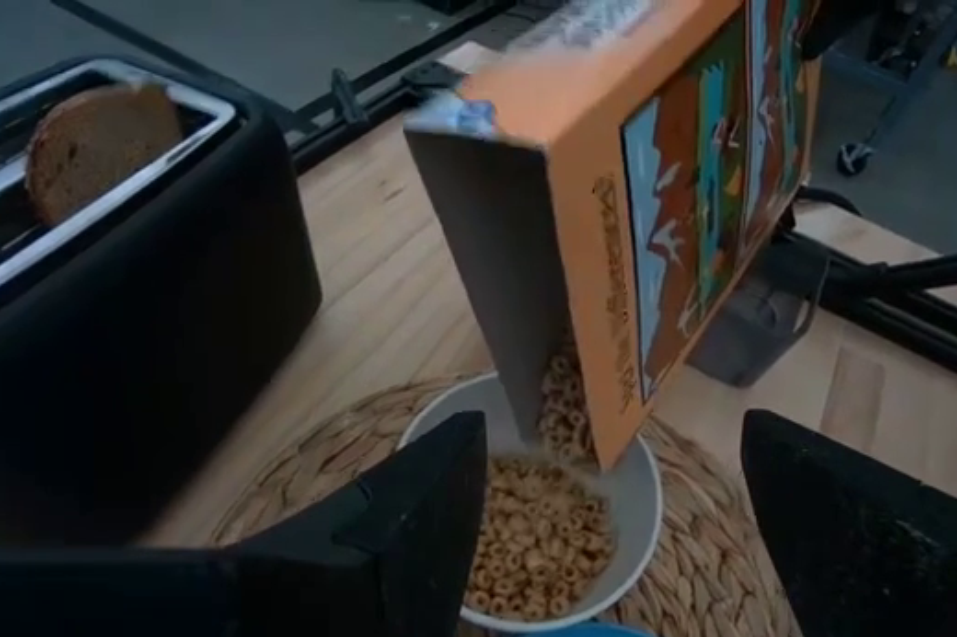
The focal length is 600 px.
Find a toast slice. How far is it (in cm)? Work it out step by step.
Location: (109, 129)
Endpoints: (27, 185), (164, 93)
Span in pixels = √((164 − 27)² + (185 − 93)²) = 165 px
True span ≈ 8.3 cm
Depth = focal length × true span ÷ span in pixels = 600 × 8.3 ÷ 165 = 30.2 cm
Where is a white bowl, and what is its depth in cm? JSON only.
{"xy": [628, 485], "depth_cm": 36.7}
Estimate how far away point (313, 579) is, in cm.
4.8
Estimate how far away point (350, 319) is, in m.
0.478
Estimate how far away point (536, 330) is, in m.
0.277
